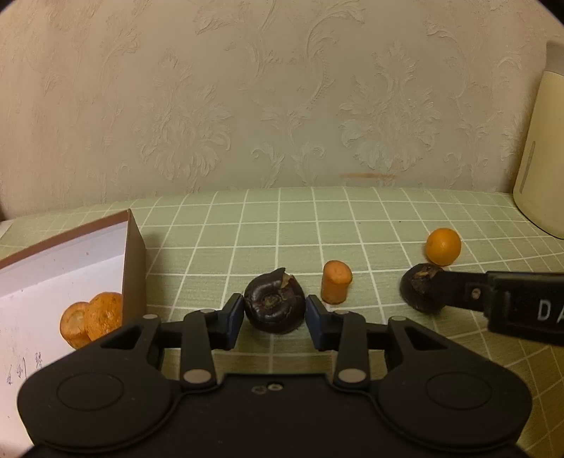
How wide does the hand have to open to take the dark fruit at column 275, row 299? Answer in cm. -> Around 3.5 centimetres.
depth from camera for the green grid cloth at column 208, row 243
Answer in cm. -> Around 23.3 centimetres.
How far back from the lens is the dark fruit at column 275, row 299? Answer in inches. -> Around 5.6 inches.
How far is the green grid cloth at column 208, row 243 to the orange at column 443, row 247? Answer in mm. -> Around 202 millimetres.
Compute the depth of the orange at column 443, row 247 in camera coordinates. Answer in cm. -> Around 17.8 centimetres.
